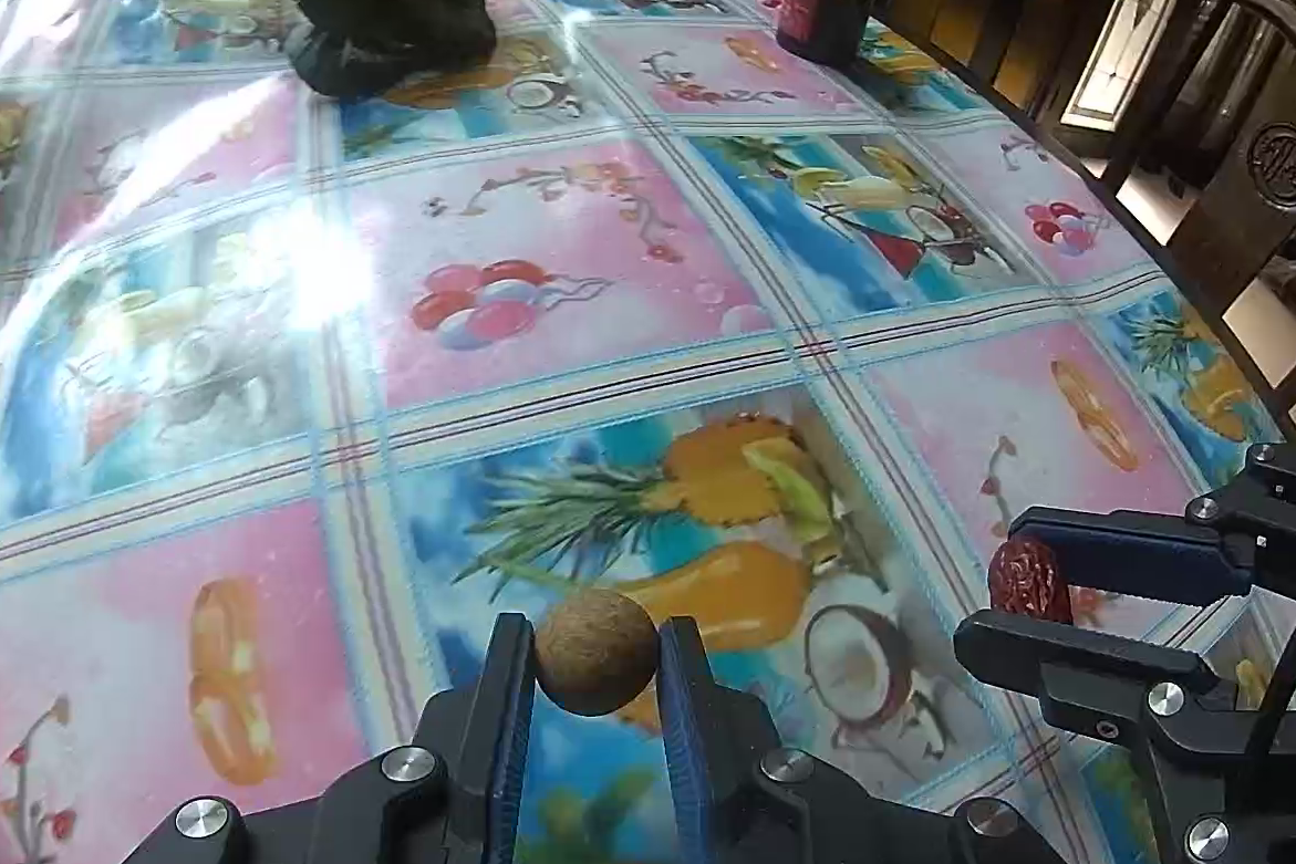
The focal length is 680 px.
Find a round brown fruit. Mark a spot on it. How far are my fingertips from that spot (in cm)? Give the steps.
Where the fingertips would meet: pixel (590, 654), depth ≈ 13.1 cm
Round brown fruit: pixel (598, 652), depth ≈ 11.3 cm
Ahead = object depth - fingertip depth = 11.3 - 13.1 = -1.8 cm
Right of the fingertips ≈ 0.1 cm
Down from the fingertips ≈ -0.5 cm
Total distance = √(ahead² + right² + down²) = √((-1.8)² + 0.1² + (-0.5)²) = 1.9 cm
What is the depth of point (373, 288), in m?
0.217
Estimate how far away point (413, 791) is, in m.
0.073
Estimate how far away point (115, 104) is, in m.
0.263
